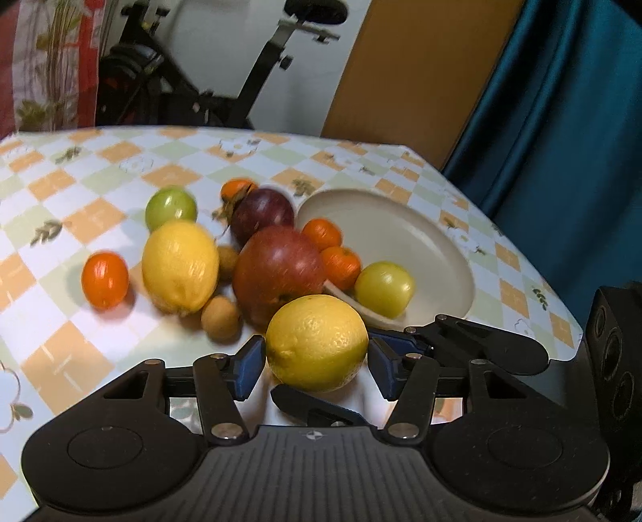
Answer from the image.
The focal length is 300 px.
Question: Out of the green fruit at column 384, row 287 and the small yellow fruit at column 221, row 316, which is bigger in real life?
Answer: the green fruit

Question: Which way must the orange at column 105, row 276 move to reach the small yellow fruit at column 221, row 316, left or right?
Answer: right

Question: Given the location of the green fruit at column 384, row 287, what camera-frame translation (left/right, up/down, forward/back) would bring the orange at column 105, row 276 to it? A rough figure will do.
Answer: right: 19 centimetres; down: 1 centimetre; forward: 6 centimetres

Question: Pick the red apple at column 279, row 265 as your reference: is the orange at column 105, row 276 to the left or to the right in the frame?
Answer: left

